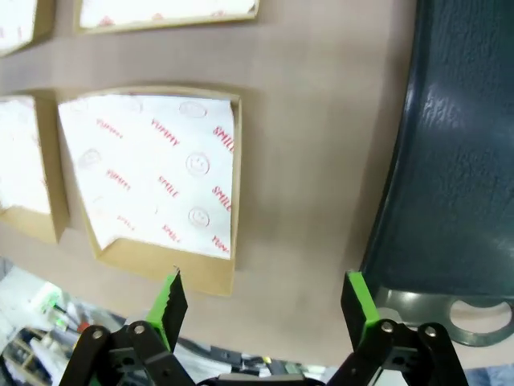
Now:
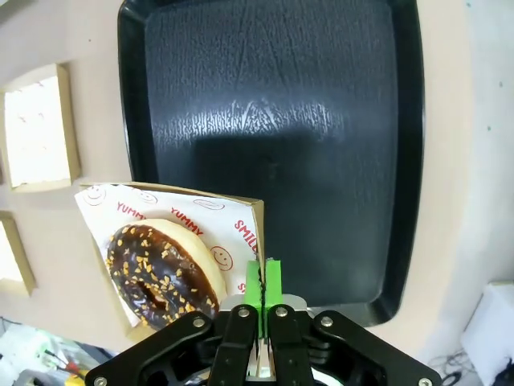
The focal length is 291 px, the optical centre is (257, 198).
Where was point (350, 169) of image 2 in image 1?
out of view
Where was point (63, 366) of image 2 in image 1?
[74, 327]
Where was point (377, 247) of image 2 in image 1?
out of view
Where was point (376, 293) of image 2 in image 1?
out of view
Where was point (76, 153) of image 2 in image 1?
out of view
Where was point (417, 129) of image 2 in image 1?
out of view
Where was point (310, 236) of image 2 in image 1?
out of view
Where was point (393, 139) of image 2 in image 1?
out of view
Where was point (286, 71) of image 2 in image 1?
out of view
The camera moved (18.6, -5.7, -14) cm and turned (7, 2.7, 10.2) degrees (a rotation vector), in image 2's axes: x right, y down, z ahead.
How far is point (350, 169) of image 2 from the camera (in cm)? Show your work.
Same point in image 1: out of view, so can't triangulate
Depth ≈ 28.1 cm
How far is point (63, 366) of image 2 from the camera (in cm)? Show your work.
Same point in image 1: (74, 327)
Lens distortion: too large to triangulate
Depth ≈ 63.5 cm
